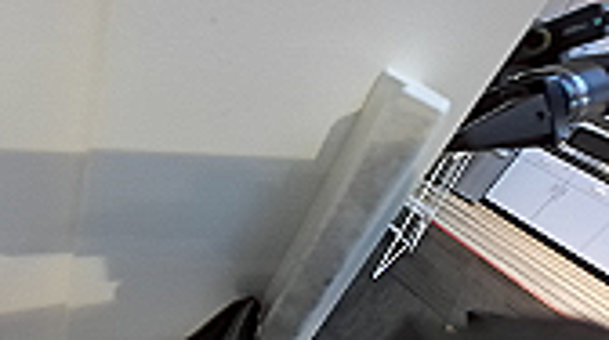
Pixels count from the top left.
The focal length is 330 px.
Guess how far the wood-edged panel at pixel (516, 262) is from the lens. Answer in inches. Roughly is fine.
112 inches from the camera.
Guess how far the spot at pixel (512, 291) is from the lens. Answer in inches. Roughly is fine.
94 inches from the camera.
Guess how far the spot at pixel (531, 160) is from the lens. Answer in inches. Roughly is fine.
152 inches from the camera.
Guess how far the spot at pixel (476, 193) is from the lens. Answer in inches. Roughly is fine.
143 inches from the camera.
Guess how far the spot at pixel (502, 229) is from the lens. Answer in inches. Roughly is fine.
134 inches from the camera.
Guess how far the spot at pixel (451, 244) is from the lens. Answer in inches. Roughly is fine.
102 inches from the camera.
